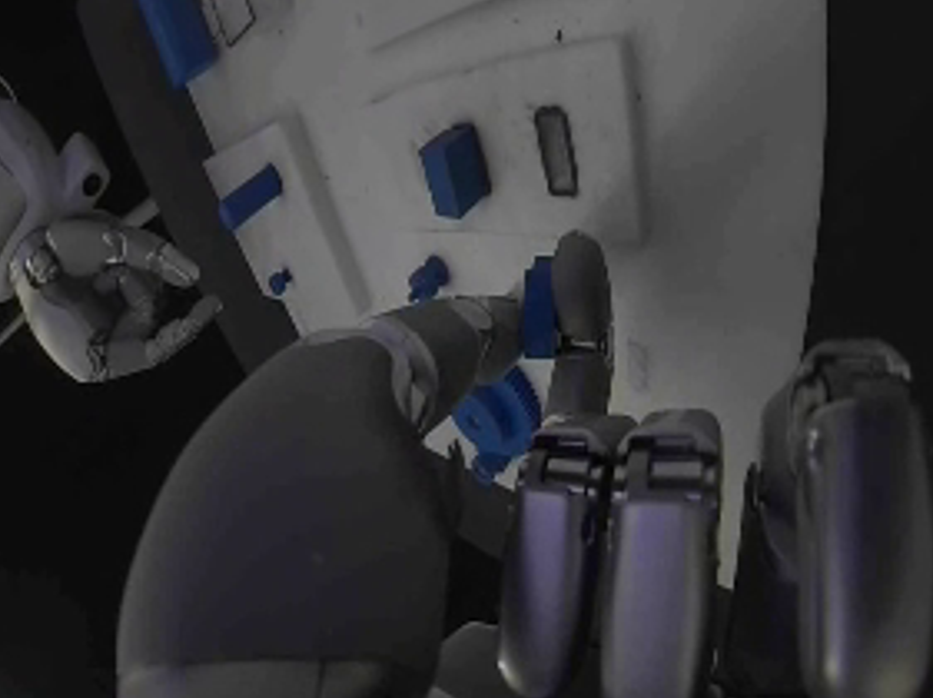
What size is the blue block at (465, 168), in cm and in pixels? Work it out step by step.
True span: about 2.1 cm
Edge pixels: (429, 179), (487, 163)
Apparent span = sqrt((487 - 429)^2 + (179 - 163)^2) = 60 px
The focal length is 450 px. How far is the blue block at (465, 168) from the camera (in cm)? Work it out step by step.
Depth = focal length * true span / apparent span = 450 * 2.1 / 60 = 15.8 cm
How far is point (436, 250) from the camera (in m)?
0.215
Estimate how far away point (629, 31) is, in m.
0.104
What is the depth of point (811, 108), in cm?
8.4
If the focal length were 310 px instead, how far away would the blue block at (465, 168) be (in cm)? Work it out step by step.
Depth = focal length * true span / apparent span = 310 * 2.1 / 60 = 10.8 cm
